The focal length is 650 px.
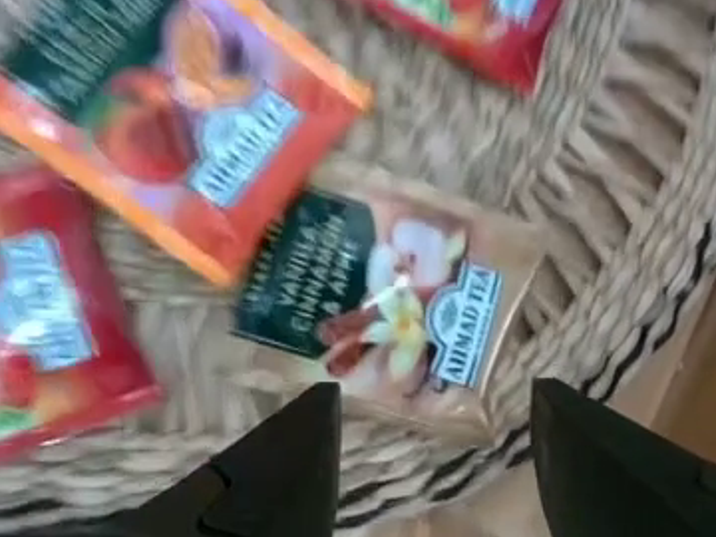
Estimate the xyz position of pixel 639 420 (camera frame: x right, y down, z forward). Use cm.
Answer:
(8.7, 4.7, 19.4)

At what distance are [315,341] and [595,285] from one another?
0.086 m

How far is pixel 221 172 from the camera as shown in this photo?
6.40 inches

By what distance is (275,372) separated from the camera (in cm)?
16.8

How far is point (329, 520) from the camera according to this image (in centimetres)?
9.2

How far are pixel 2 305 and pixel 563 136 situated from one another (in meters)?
0.155

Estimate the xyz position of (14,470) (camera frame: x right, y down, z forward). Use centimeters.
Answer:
(-8.3, 4.9, 15.6)

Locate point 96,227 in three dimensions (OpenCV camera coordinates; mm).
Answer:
(-64, -10, 160)

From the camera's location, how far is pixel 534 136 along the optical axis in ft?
0.614

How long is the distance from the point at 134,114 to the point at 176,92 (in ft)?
0.038

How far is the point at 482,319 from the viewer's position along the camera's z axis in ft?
0.566

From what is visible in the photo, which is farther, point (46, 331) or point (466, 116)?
point (466, 116)

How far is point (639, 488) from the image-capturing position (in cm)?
6.7

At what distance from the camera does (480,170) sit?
0.600ft

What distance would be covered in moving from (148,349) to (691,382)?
6.35 inches

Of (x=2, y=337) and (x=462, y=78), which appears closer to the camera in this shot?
(x=2, y=337)

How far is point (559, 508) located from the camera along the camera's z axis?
8.9cm

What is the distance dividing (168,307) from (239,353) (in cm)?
2.1

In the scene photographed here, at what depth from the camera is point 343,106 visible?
0.171 m

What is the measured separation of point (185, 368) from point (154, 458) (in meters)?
0.024
